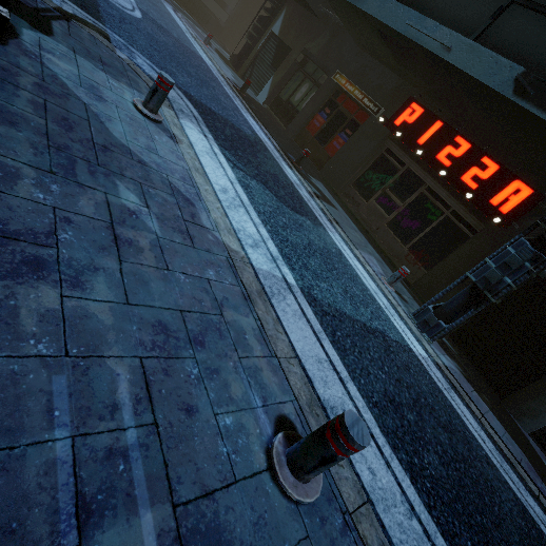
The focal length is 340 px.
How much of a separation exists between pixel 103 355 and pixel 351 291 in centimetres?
457

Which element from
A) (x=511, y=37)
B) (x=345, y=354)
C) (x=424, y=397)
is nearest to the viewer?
(x=345, y=354)

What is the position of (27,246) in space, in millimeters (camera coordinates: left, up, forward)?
(1514, 166, 2110)

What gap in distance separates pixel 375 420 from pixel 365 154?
9763mm

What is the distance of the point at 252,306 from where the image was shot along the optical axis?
133 inches

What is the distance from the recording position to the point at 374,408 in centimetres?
366

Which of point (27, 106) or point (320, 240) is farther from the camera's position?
point (320, 240)

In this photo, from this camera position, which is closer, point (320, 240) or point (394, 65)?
point (320, 240)

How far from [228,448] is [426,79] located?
35.0 ft

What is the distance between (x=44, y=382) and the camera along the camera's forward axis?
5.45 feet

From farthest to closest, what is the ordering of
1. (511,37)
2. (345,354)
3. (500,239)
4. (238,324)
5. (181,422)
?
(500,239) → (511,37) → (345,354) → (238,324) → (181,422)

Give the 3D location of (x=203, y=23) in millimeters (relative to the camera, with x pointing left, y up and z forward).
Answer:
(4879, 17689, 23913)

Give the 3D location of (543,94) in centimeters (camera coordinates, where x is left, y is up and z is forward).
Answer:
(-462, 305, 567)

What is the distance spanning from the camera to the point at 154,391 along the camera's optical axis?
2.02m

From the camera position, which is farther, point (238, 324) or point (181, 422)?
point (238, 324)

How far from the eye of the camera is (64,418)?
161 cm

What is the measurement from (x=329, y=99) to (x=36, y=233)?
13134mm

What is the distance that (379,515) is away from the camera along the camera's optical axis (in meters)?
2.64

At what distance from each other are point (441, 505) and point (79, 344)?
11.7ft

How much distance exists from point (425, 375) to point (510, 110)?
5269 mm

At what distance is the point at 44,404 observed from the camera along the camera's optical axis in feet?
5.24

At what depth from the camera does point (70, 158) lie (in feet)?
9.84

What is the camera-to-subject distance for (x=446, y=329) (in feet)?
22.3
